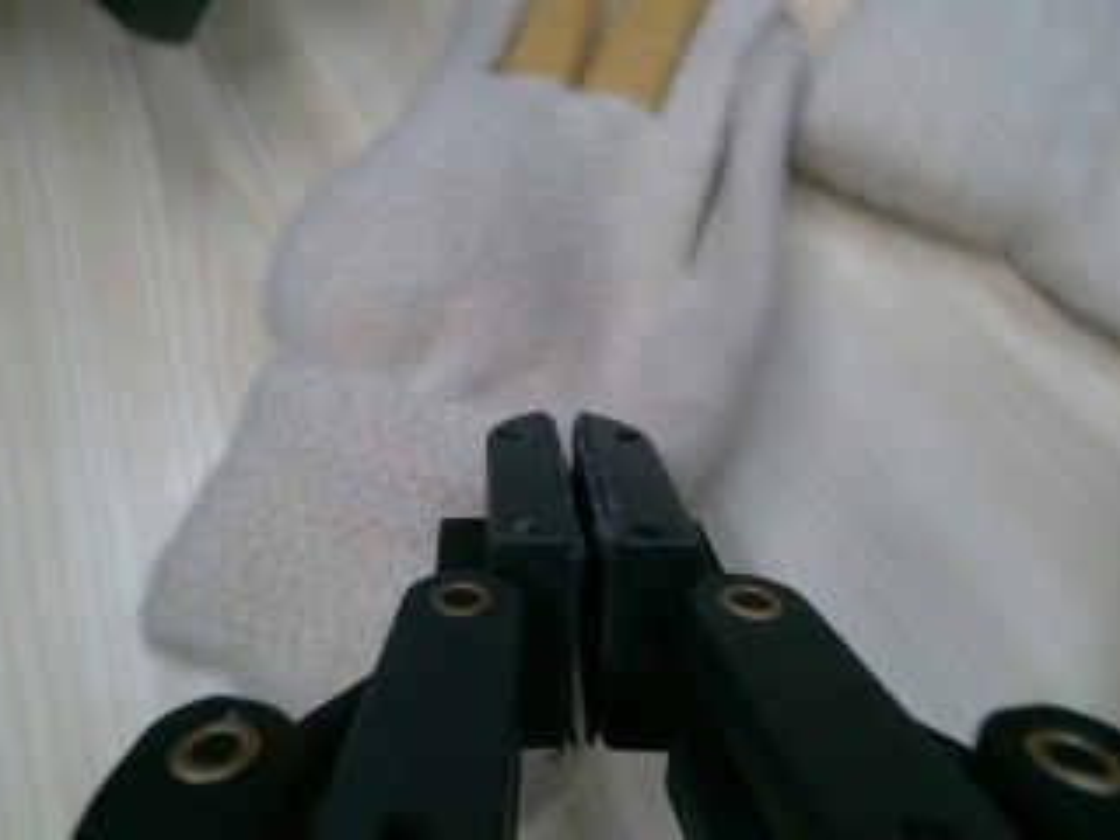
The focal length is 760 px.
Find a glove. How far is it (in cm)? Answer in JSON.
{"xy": [526, 267], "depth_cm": 14.4}
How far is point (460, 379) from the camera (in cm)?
12.4
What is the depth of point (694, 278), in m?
0.146
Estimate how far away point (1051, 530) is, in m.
0.126
